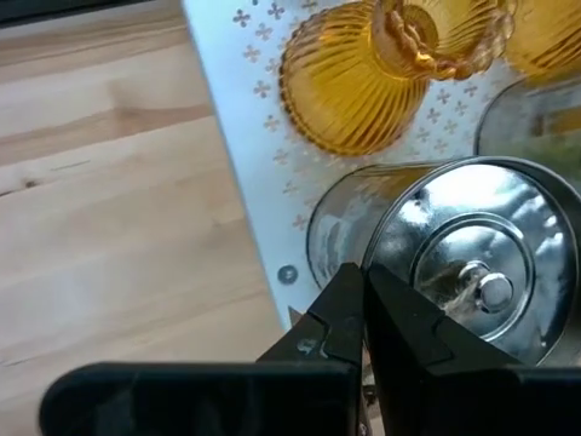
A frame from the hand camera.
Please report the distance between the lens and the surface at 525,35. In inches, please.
~6.4 in
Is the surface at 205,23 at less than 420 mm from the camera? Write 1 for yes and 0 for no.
1
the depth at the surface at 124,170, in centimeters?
~32.3 cm
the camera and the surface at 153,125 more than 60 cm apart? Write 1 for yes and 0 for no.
0
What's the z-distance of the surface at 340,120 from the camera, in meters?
~0.168 m
